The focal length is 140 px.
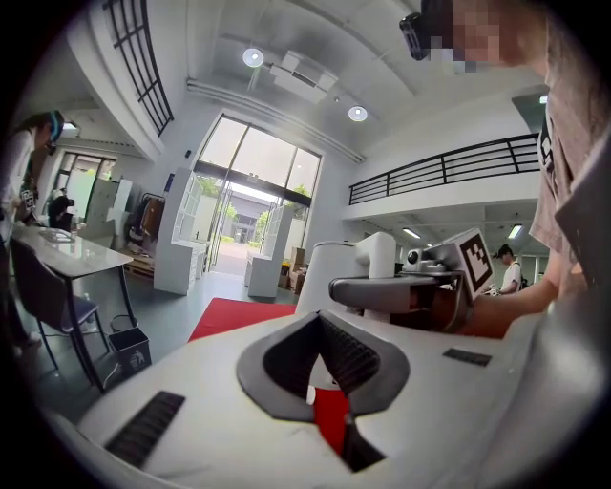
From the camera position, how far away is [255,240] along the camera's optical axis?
12.019 feet

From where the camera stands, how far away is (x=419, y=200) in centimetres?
236.0

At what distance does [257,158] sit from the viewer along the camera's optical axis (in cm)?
341.1

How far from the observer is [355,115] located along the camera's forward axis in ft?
9.31

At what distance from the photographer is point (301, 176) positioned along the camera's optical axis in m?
3.98

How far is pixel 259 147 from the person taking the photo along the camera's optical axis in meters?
3.41

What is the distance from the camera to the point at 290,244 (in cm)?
390.4

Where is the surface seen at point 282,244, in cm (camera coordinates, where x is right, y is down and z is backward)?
(-55.5, 6.8, -268.1)

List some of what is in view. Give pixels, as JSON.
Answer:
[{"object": "kettle", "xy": [329, 272]}]

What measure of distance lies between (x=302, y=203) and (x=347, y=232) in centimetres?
168.4

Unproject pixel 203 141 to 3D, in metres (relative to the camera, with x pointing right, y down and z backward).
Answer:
(-2.544, -2.358, -2.522)

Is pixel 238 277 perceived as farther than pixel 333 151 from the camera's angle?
No

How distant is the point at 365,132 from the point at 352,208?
8.879 feet

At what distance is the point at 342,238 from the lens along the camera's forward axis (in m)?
4.42

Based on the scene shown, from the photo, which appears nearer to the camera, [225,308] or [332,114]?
[225,308]

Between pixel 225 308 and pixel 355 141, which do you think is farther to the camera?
pixel 355 141

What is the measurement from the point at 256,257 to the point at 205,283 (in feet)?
3.71

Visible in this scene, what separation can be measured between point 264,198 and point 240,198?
0.65m
